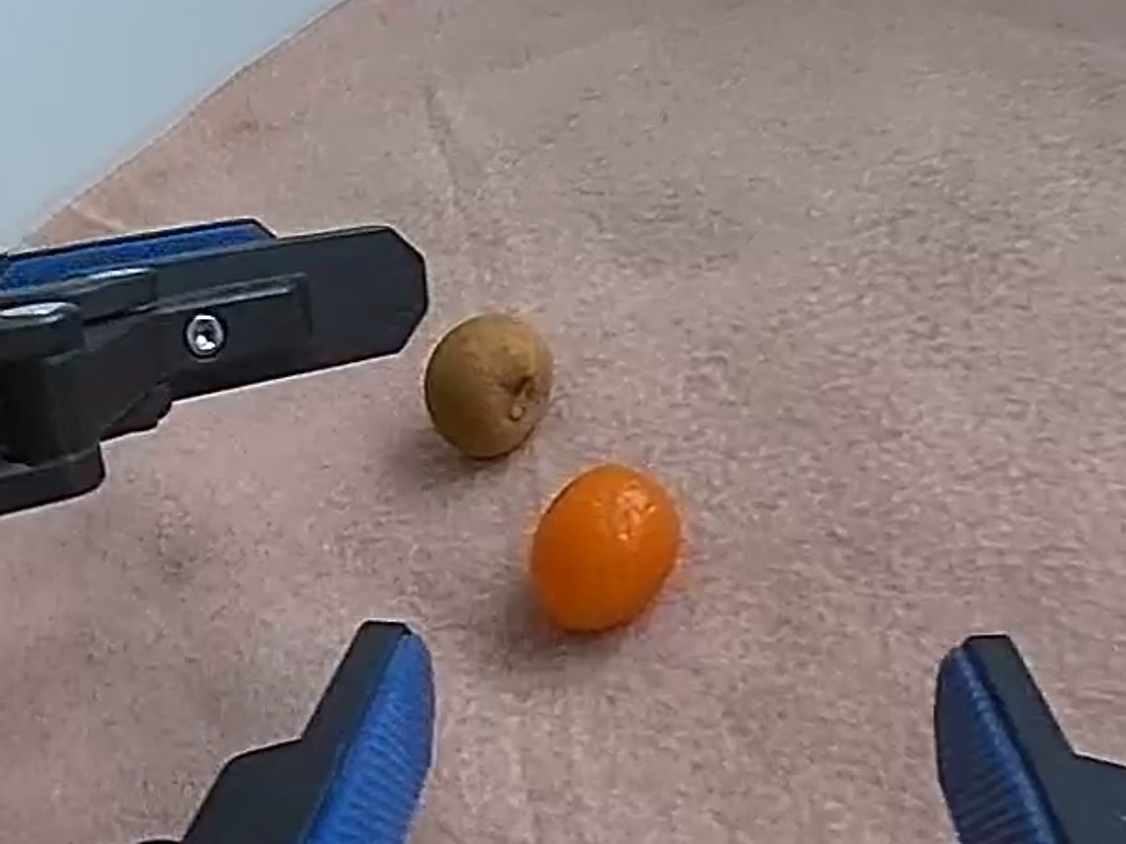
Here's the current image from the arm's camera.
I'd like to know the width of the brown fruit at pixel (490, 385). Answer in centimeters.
2.5
